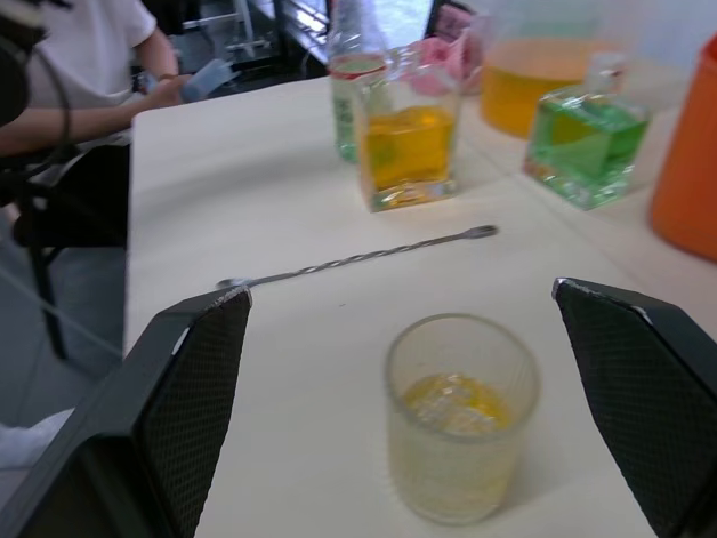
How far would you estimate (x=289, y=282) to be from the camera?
37.7cm

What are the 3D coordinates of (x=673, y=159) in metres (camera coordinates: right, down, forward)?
(0.256, -0.089, 0.357)

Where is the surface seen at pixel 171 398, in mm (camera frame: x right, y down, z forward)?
(-26, 18, 63)

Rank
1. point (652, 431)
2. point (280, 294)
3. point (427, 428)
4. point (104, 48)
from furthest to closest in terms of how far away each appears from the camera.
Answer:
1. point (104, 48)
2. point (280, 294)
3. point (427, 428)
4. point (652, 431)

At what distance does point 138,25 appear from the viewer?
1.059m

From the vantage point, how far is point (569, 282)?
0.329 feet

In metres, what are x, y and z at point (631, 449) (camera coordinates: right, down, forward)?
(0.047, 0.031, 0.076)

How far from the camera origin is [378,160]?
0.419m

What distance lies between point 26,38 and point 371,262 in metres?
0.306

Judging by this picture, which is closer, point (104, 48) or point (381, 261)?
point (381, 261)

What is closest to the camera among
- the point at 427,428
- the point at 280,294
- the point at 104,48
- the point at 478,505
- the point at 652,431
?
the point at 652,431

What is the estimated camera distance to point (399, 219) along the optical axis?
1.434 feet

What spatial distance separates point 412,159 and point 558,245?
155mm

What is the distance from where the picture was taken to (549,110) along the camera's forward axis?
43.1 cm

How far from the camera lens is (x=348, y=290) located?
1.203ft

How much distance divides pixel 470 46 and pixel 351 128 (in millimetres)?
260

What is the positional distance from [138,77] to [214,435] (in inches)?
51.44

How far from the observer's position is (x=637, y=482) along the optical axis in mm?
75

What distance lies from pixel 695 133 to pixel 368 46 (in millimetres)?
300

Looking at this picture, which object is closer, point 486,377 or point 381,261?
point 486,377

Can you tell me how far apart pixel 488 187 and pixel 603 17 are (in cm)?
20.7

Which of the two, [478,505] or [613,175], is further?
[613,175]

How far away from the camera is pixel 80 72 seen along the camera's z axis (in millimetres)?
970
